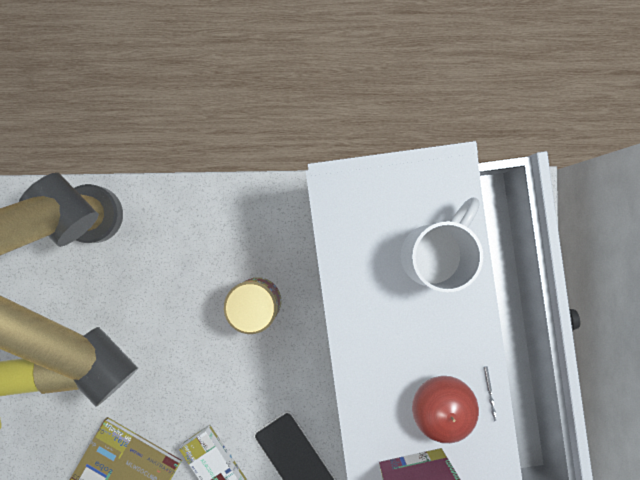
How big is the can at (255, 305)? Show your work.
Real size ≈ 7.7 cm
Edge pixels: (224, 305), (280, 305)
Size in the image = 280 − 224 = 56 px
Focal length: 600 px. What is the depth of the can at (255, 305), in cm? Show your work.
Distance from the camera = focal length × real size ÷ size in the image = 600 × 7.7 ÷ 56 = 82.5 cm
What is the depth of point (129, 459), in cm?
92.5
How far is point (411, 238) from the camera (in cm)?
63.2
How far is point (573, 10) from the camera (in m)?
1.878
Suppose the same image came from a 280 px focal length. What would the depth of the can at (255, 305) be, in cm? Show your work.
Distance from the camera = focal length × real size ÷ size in the image = 280 × 7.7 ÷ 56 = 38.5 cm
